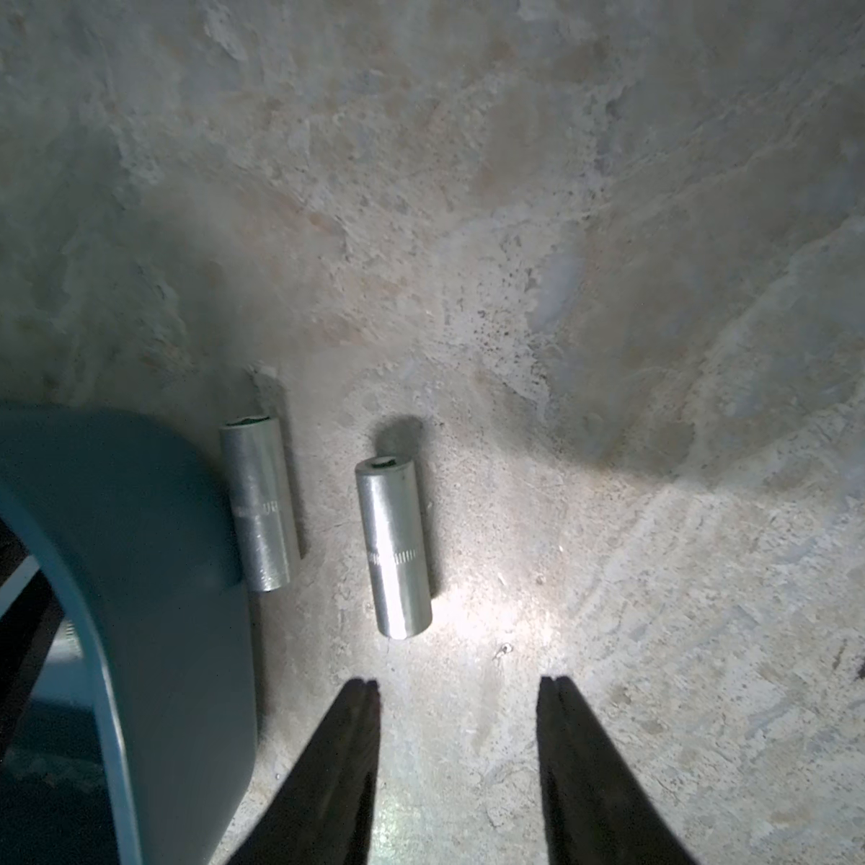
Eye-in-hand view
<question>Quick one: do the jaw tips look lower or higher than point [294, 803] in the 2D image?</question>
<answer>Higher.</answer>
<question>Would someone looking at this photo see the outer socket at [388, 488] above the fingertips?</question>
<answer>Yes.</answer>
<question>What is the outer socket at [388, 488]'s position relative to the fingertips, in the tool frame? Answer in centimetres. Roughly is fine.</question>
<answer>2 centimetres to the left; 2 centimetres up; 5 centimetres forward.</answer>
